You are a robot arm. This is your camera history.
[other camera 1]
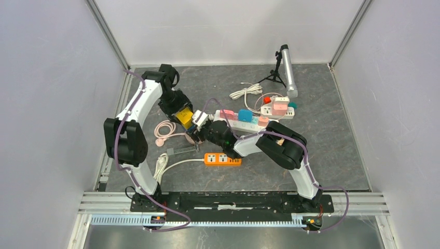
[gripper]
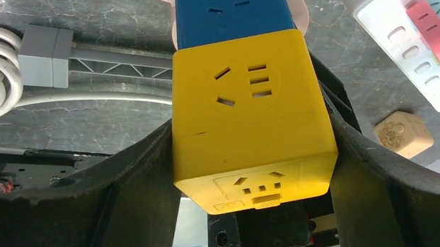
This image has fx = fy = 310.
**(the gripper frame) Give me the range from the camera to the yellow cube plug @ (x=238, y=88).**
around 12.4 cm

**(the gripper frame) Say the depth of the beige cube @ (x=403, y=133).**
around 46.2 cm

